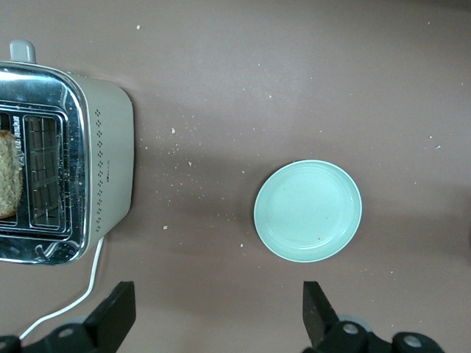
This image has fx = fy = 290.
> Measured horizontally, which side edge of the photo is a longer distance from the bread slice at pixel (10,169): right or left?
right
> If a printed copy of the photo were rotated by 180 degrees twice, where would the mint-green plate at pixel (307,205) be, left or right?
right
